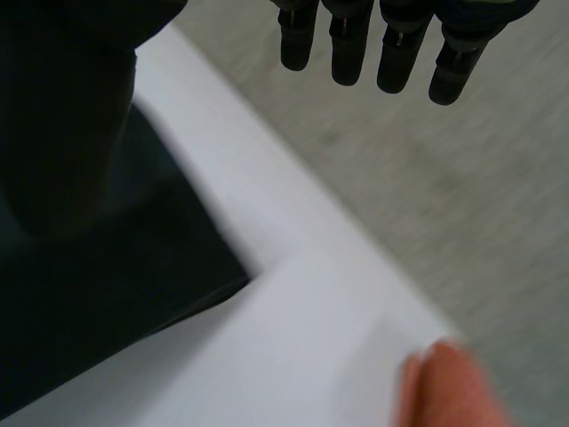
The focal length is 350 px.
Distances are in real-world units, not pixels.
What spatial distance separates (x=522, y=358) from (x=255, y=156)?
57.0 cm

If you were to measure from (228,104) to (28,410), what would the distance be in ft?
1.61

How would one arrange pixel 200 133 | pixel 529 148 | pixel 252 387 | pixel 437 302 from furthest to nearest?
pixel 437 302 → pixel 529 148 → pixel 200 133 → pixel 252 387

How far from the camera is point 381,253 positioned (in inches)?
24.33

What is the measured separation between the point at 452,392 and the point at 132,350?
269 mm

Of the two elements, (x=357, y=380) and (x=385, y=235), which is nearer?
(x=357, y=380)

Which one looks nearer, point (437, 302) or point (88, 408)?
point (88, 408)

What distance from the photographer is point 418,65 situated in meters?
0.54

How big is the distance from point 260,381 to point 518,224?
0.50 m

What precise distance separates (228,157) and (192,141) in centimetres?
5.3

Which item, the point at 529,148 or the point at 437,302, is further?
the point at 437,302

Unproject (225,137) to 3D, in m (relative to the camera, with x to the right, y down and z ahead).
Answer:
(-0.075, -0.098, 0.468)

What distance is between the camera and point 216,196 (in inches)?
14.01

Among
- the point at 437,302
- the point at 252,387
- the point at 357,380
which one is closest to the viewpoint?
the point at 252,387

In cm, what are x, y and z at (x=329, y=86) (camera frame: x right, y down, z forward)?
(8.1, -20.9, 58.9)

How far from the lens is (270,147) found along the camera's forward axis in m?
0.57

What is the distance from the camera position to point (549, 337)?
1.882ft

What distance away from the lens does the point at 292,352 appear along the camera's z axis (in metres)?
0.28

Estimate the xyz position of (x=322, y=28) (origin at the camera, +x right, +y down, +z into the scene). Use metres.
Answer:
(0.067, -0.296, 0.568)

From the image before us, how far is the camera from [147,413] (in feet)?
0.59

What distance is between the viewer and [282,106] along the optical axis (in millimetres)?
626

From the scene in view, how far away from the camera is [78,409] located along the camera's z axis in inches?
6.34

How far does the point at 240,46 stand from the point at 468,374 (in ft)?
1.94
